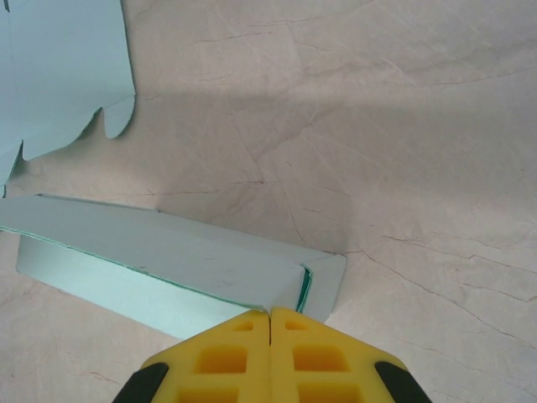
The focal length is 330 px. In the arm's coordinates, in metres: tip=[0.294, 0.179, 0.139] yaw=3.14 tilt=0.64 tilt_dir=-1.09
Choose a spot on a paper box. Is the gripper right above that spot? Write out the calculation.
Paper box: at (178, 274)
Going straight down, the gripper lands at: (321, 284)
Error right in the image ≈ -0.032 m
Error up in the image ≈ 0.013 m
Image right, in the arm's axes = (cos(yaw), sin(yaw)) = (cos(3.14), sin(3.14)) = (-1.000, 0.002)
Image up, in the arm's axes = (-sin(yaw), cos(yaw)) = (-0.002, -1.000)
Move = error right * image right + error up * image up = -0.032 * (-1.000, 0.002) + 0.013 * (-0.002, -1.000) = (0.032, -0.013) m
New position = tip + move = (0.294, 0.179) + (0.032, -0.013) = (0.326, 0.166) m
Distance to move = sqrt(0.032^2 + (-0.013)^2) = 0.035 m
Lined up (within 0.02 m)? 0.035 >= 0.02, so no
